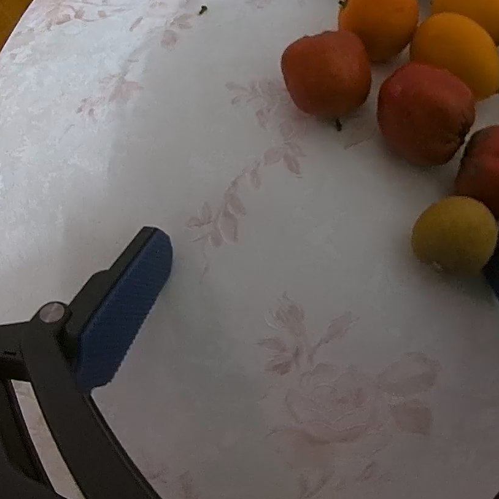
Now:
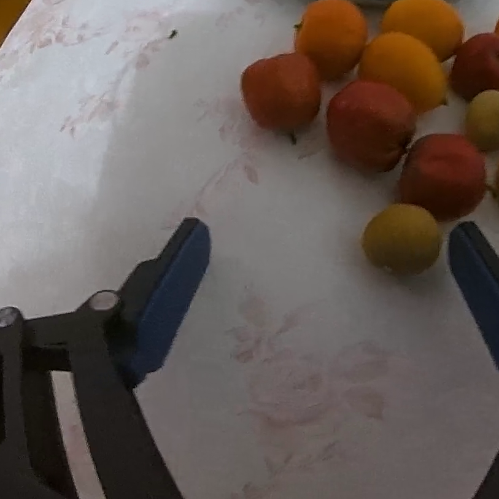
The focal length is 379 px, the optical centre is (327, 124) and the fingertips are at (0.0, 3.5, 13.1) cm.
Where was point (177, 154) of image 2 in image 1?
[208, 140]
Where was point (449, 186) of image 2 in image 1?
out of view
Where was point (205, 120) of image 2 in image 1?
[240, 103]
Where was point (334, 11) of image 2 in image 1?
out of view
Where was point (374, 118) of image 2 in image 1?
[433, 105]
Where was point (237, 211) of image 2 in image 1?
[275, 205]
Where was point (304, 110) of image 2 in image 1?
[352, 94]
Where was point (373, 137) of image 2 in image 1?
[430, 126]
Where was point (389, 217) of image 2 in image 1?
[439, 212]
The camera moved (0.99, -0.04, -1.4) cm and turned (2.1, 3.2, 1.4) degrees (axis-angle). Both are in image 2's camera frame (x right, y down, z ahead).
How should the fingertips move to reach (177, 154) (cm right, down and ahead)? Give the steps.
In image 1: (208, 140)
Lens distortion: small
Without the rotation = (208, 140) rotated by (-2.1, -3.2, -1.4) degrees = (185, 158)
Disparity in x = 185 - 177 = 8 px, too small to triangulate
Estimated depth ≈ 14.7 cm
Right of the camera ≈ -6.2 cm
Down from the camera ≈ 1.2 cm
Offset = (right, down, depth) - fingertips = (-6.2, 1.2, 14.7) - (0.0, 3.5, 13.1) = (-6.2, -2.3, 1.6) cm
Between the fingers? no
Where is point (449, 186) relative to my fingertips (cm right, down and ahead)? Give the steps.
In image 1: out of view, so can't triangulate
Estimated depth ≈ 11.5 cm
Right of the camera ≈ 3.9 cm
Down from the camera ≈ 2.0 cm
Offset = (right, down, depth) - fingertips = (3.9, 2.0, 11.5) - (0.0, 3.5, 13.1) = (3.9, -1.5, -1.6) cm
Between the fingers? no
